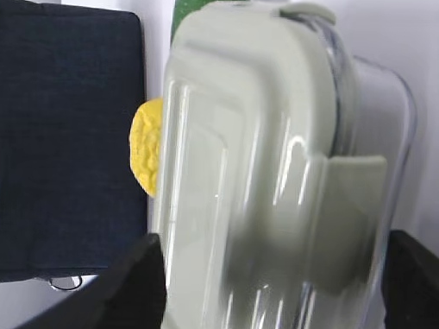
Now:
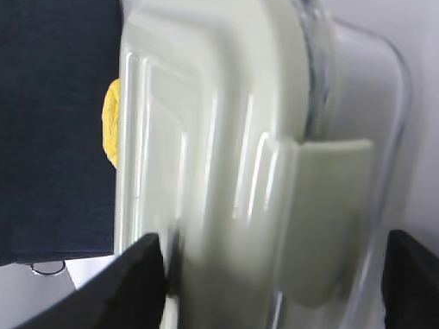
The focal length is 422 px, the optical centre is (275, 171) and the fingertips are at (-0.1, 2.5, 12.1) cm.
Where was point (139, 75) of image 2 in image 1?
[181, 101]
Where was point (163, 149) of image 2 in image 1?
[203, 163]
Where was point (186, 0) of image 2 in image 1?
[227, 35]
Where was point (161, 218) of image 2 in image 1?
[199, 224]
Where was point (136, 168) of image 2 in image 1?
[175, 182]
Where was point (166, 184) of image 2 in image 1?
[206, 193]
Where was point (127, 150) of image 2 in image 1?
[166, 167]
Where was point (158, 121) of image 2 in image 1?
[198, 140]
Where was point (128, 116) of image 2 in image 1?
[169, 137]
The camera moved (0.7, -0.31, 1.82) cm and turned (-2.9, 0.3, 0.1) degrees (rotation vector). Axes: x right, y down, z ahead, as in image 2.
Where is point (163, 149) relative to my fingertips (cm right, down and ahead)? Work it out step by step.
Same point in image 1: (203, 163)
Lens distortion: small
Corrected for the turn = (203, 163) rotated by (2.9, -0.3, -0.1) degrees = (201, 142)
Parallax in x = 201 - 163 = 38 px
Pixels from centre = 201 - 275 = -74 px
Depth = (focal length * move right - pixels from centre * move ahead) / parallax = (422 * 0.7 - (-74) * 1.82) / 38 = (295.4 - (-134.68)) / 38 = 430.08 / 38 = 11.3 cm
Right of the camera = (x - centre x) * depth / focal length = (163 - 275) * 11.3 / 422 = -3.0 cm
Down from the camera = (y - centre y) * depth / focal length = (149 - 171) * 11.3 / 422 = -0.6 cm
Offset = (right, down, depth) - fingertips = (-3.0, -0.6, 11.3) - (-0.1, 2.5, 12.1) = (-2.9, -3.1, -0.8) cm
Between the fingers? no
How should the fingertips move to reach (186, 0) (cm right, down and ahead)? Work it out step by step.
Same point in image 1: (227, 35)
Lens distortion: small
Corrected for the turn = (227, 35) rotated by (2.9, -0.3, -0.1) degrees = (224, 11)
Parallax in x = 224 - 186 = 38 px
Pixels from centre = 224 - 275 = -51 px
Depth = (focal length * move right - pixels from centre * move ahead) / parallax = (422 * 0.7 - (-51) * 1.82) / 38 = (295.4 - (-92.82)) / 38 = 388.22 / 38 = 10.2 cm
Right of the camera = (x - centre x) * depth / focal length = (186 - 275) * 10.2 / 422 = -2.2 cm
Down from the camera = (y - centre y) * depth / focal length = (0 - 171) * 10.2 / 422 = -4.1 cm
Offset = (right, down, depth) - fingertips = (-2.2, -4.1, 10.2) - (-0.1, 2.5, 12.1) = (-2.1, -6.6, -1.9) cm
Between the fingers? no
